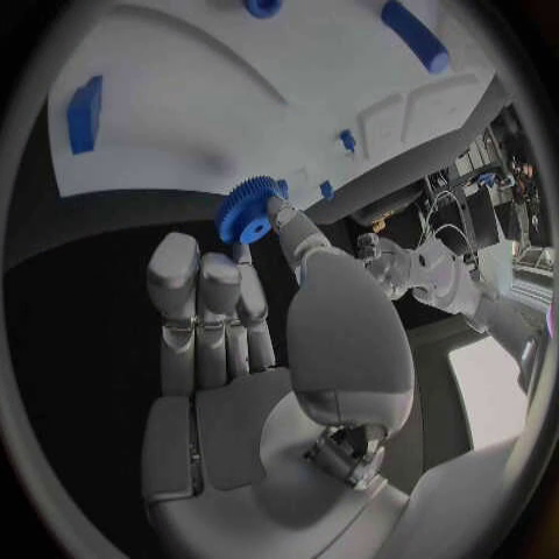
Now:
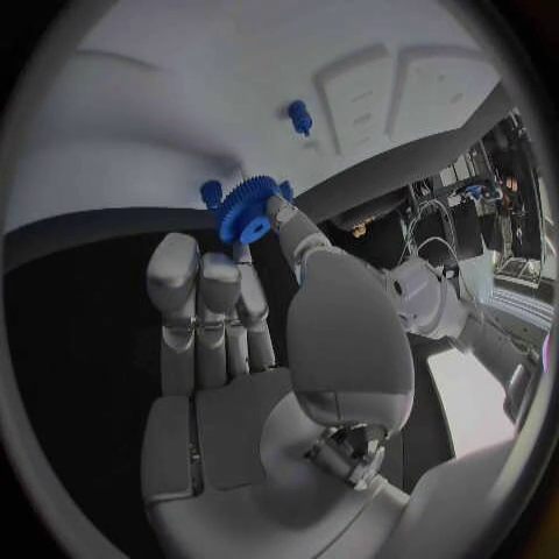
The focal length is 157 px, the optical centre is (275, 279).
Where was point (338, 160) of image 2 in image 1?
[366, 163]
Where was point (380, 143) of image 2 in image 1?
[397, 148]
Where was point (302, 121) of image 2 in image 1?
[349, 142]
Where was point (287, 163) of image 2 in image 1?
[331, 167]
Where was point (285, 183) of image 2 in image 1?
[327, 182]
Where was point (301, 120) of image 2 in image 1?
[349, 142]
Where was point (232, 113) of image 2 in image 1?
[309, 135]
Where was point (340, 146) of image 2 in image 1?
[369, 154]
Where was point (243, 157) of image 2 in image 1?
[306, 163]
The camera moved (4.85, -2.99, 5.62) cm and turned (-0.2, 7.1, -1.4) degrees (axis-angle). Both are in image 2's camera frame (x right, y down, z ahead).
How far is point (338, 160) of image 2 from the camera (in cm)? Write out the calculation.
In image 1: (366, 163)
Lens distortion: too large to triangulate
Depth by eye: about 17.6 cm
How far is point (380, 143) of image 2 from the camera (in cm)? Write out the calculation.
In image 1: (397, 148)
Lens distortion: too large to triangulate
Depth by eye: about 14.7 cm
